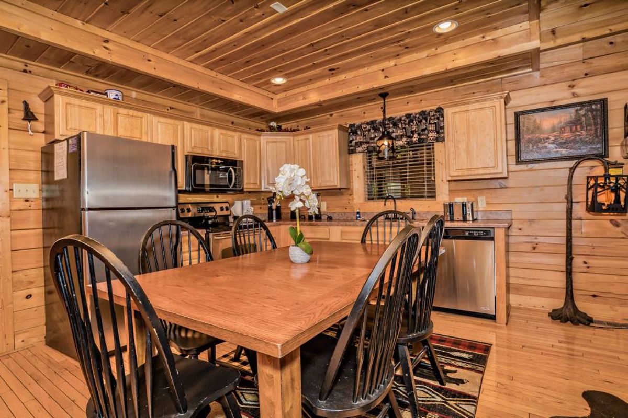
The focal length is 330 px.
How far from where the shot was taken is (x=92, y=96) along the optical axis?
2.82 m

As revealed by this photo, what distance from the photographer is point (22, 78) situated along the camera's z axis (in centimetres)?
277

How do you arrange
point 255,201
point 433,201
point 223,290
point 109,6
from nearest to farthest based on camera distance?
1. point 223,290
2. point 109,6
3. point 433,201
4. point 255,201

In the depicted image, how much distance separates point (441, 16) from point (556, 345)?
2691mm

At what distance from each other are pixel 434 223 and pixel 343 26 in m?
2.08

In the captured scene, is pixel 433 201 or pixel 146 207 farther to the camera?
pixel 433 201

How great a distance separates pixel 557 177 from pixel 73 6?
4286 millimetres

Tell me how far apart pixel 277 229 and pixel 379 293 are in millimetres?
3243

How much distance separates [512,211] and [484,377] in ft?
6.35

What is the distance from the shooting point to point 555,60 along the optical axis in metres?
3.17

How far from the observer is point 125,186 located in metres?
2.66

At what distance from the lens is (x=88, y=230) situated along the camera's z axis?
7.97ft

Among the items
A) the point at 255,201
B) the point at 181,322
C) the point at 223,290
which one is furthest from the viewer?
the point at 255,201

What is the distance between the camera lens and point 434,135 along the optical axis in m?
3.78

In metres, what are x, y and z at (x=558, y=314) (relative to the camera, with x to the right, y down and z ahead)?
(2.19, 0.95, 3.00)

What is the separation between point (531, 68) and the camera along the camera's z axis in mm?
3225

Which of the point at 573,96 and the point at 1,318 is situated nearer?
the point at 1,318

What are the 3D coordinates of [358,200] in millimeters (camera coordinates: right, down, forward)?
(592, -114, 4410)

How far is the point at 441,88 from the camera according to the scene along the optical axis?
12.4 feet

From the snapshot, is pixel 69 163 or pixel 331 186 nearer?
pixel 69 163

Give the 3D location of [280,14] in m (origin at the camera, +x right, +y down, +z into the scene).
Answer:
(-0.26, -1.52, 2.61)

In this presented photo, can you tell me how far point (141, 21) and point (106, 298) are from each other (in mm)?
2342

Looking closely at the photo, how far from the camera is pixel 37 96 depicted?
9.27 feet
